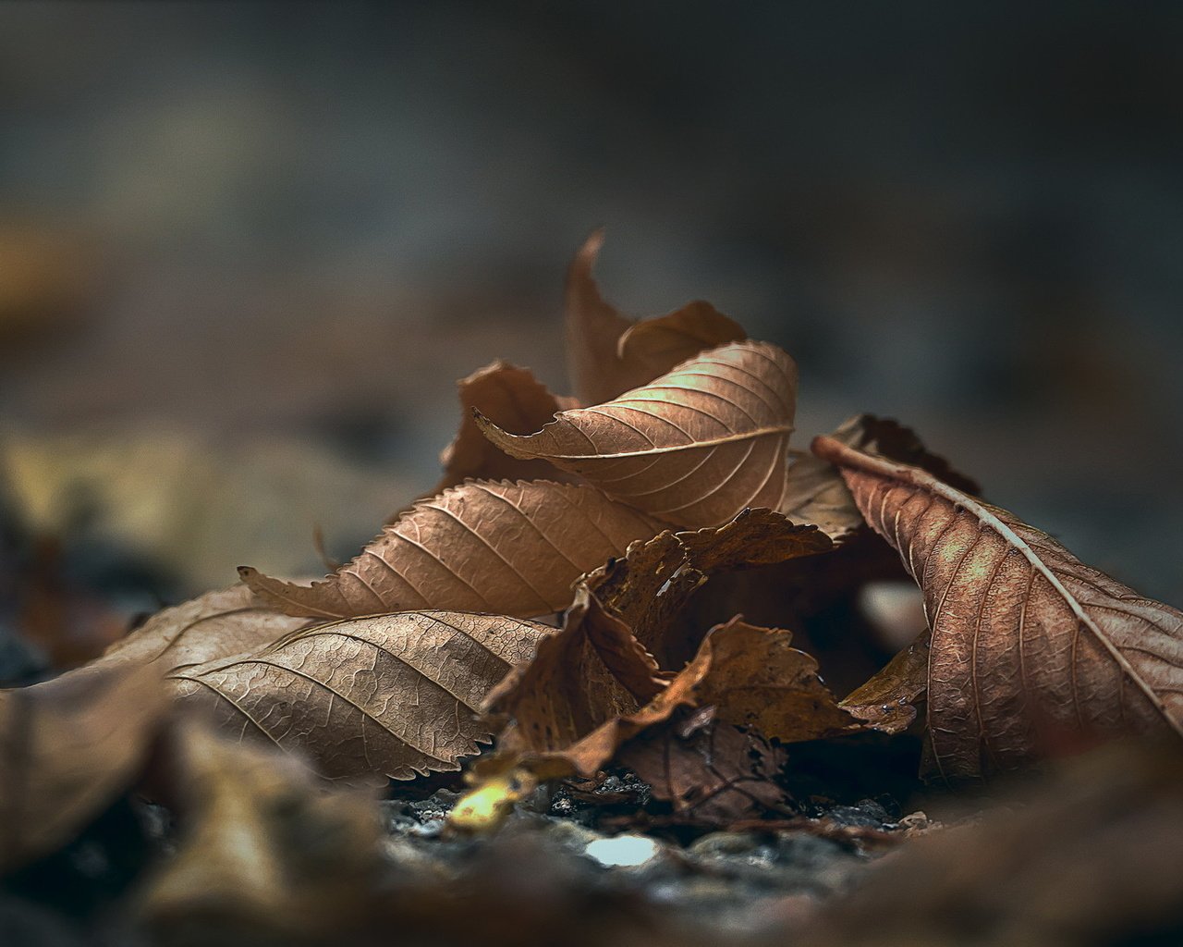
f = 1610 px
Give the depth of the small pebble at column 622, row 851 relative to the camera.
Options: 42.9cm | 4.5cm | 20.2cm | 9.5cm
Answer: 20.2cm
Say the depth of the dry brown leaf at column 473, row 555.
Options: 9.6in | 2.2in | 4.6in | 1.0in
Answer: 9.6in
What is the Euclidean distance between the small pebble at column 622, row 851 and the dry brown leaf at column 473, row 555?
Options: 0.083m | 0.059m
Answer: 0.059m
